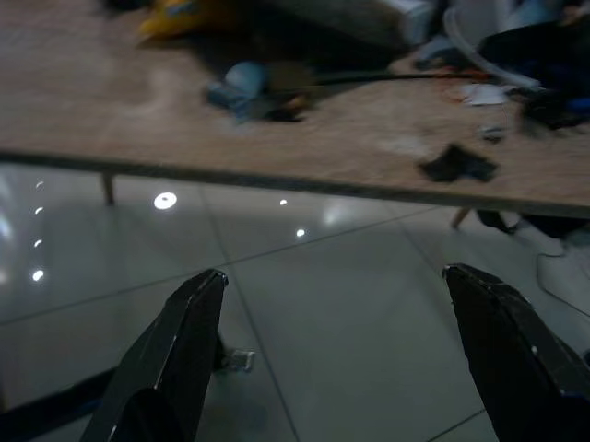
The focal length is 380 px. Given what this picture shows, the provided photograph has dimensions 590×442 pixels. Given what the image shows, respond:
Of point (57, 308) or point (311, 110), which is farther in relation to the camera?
point (57, 308)

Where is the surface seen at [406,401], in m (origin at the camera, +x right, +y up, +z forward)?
(0.245, -0.408, 0.854)

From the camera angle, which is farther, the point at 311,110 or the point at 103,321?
the point at 103,321

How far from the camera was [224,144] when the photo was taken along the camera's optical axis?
213 mm

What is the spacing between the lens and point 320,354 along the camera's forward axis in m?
0.896

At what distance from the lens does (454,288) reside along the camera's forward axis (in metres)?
0.103

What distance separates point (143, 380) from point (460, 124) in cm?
26.2

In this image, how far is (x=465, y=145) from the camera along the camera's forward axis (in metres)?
0.247

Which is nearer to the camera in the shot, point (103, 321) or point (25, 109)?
point (25, 109)

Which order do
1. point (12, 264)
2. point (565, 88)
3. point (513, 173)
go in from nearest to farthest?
point (513, 173) < point (565, 88) < point (12, 264)

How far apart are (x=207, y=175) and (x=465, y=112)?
0.196 metres

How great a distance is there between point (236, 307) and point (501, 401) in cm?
90.0

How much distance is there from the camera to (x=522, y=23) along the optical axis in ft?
1.050

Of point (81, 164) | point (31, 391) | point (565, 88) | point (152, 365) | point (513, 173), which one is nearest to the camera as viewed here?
point (152, 365)

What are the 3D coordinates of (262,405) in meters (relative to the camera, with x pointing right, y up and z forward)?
(-0.080, -0.400, 0.819)

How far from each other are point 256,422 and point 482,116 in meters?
0.764

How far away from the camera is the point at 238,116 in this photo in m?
0.232

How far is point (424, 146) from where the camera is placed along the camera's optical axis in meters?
0.238

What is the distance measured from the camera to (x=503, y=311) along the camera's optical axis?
0.081 meters

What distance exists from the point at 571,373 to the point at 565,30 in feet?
1.109

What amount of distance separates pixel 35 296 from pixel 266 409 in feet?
1.983

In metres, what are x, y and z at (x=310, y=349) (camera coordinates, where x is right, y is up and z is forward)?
(0.028, -0.304, 0.901)

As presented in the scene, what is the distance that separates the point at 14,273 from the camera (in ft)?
2.973
